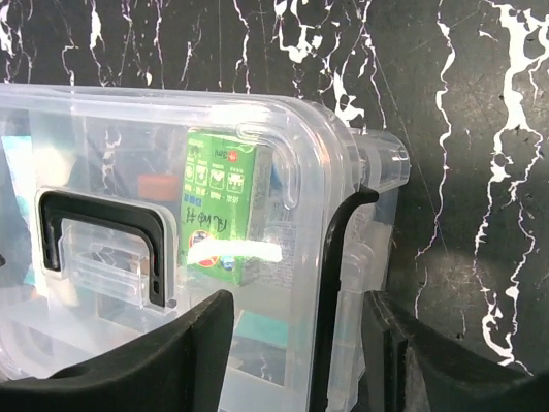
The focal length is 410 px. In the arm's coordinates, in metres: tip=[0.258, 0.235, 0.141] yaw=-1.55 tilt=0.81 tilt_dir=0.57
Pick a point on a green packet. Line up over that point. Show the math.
Green packet: at (228, 169)
Spot straight below the gripper: (297, 297)
Gap right in the picture ≈ -0.027 m
Gap up in the picture ≈ 0.046 m
Picture right, in the arm's axes = (cos(yaw), sin(yaw)) = (cos(-1.55), sin(-1.55)) = (0.021, -1.000)
Picture up, in the arm's axes = (-sin(yaw), cos(yaw)) = (1.000, 0.021)
Move = gap right × picture right + gap up × picture up = -0.027 × (0.021, -1.000) + 0.046 × (1.000, 0.021) = (0.045, 0.028) m
New position = tip + move = (0.258, 0.235) + (0.045, 0.028) = (0.303, 0.263) m
Length of the move = √(0.045² + 0.028²) = 0.053 m
Already lined up (within 0.02 m)? 0.053 ≥ 0.02, so no
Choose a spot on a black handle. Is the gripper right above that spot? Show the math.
Black handle: at (333, 243)
Spot straight below the gripper: (297, 297)
Gap right in the picture ≈ 0.014 m
Gap up in the picture ≈ 0.022 m
Picture right, in the arm's axes = (cos(yaw), sin(yaw)) = (cos(-1.55), sin(-1.55)) = (0.021, -1.000)
Picture up, in the arm's axes = (-sin(yaw), cos(yaw)) = (1.000, 0.021)
Move = gap right × picture right + gap up × picture up = 0.014 × (0.021, -1.000) + 0.022 × (1.000, 0.021) = (0.022, -0.014) m
New position = tip + move = (0.258, 0.235) + (0.022, -0.014) = (0.280, 0.221) m
Length of the move = √(0.022² + (-0.014)²) = 0.026 m
Lined up (within 0.02 m)? 0.026 ≥ 0.02, so no
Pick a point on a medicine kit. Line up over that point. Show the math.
Medicine kit: at (140, 201)
Spot straight below the gripper: (297, 297)
Gap right in the picture ≈ -0.073 m
Gap up in the picture ≈ 0.032 m
Picture right, in the arm's axes = (cos(yaw), sin(yaw)) = (cos(-1.55), sin(-1.55)) = (0.021, -1.000)
Picture up, in the arm's axes = (-sin(yaw), cos(yaw)) = (1.000, 0.021)
Move = gap right × picture right + gap up × picture up = -0.073 × (0.021, -1.000) + 0.032 × (1.000, 0.021) = (0.030, 0.074) m
New position = tip + move = (0.258, 0.235) + (0.030, 0.074) = (0.288, 0.309) m
Length of the move = √(0.030² + 0.074²) = 0.080 m
Already lined up (within 0.02 m)? 0.080 ≥ 0.02, so no
